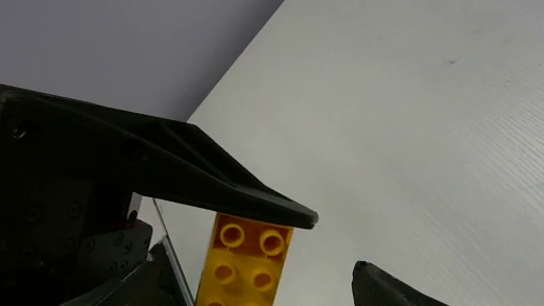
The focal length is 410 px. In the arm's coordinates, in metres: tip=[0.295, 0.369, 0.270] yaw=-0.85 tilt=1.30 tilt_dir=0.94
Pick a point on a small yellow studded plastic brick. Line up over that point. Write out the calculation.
Small yellow studded plastic brick: pixel (239, 286)
Spot straight below the gripper: (281, 278)
Gap right in the picture ~ -0.018 m
Gap up in the picture ~ -0.002 m
Picture right, in the arm's axes = (cos(yaw), sin(yaw)) = (cos(-0.85), sin(-0.85)) = (0.660, -0.751)
Picture up, in the arm's axes = (-sin(yaw), cos(yaw)) = (0.751, 0.660)
Move = gap right * picture right + gap up * picture up = -0.018 * (0.660, -0.751) + (-0.002) * (0.751, 0.660) = (-0.013, 0.012) m
Target = tip + move = (0.295, 0.369) + (-0.013, 0.012) = (0.282, 0.381) m
Distance to move = sqrt((-0.013)**2 + 0.012**2) = 0.018 m
Already lined up (within 0.02 m)? 0.018 < 0.02, so yes
